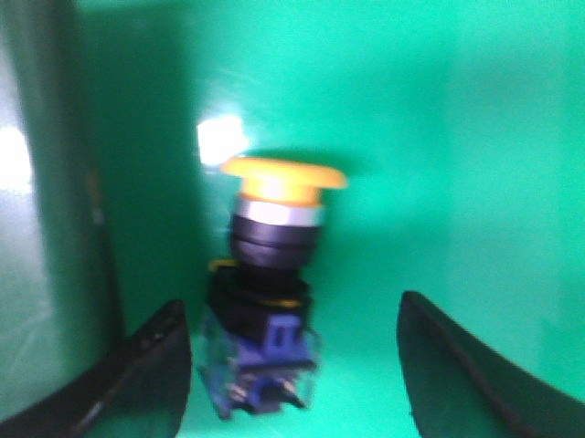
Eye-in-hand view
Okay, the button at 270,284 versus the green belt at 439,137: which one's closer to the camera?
The button.
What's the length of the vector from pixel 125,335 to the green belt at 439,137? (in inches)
4.7 in.
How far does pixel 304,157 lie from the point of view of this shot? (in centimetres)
15.7 cm.
